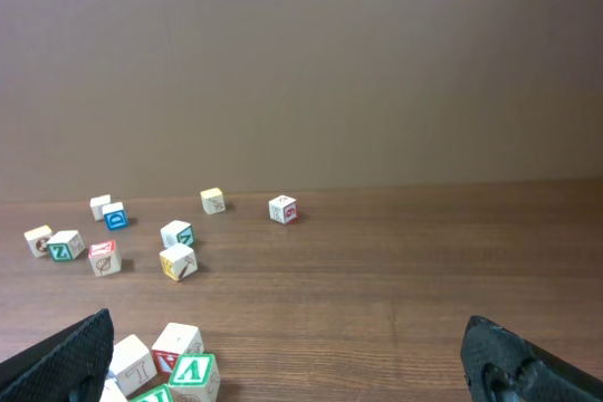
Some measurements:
The green-faced cube at (193, 384) is fixed in place. Closer to the camera or farther from it: which way does the plain cube at (178, 260) have to go to reach it?
Options: farther | closer
closer
Is the plain cube at (178, 260) under 32 mm across?
Options: No | Yes
No
Assuming the green-faced cube at (193, 384) stays put, should the plain cube at (178, 260) be carried down or up in the picture to reach it?
Options: up | down
down
